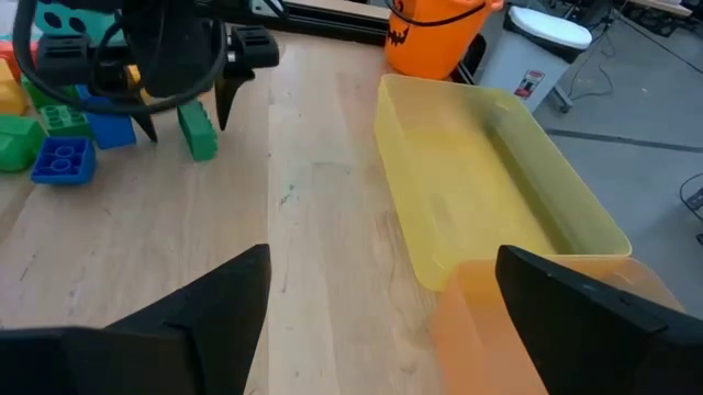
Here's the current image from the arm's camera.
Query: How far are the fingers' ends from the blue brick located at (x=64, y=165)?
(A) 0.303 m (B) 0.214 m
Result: (A)
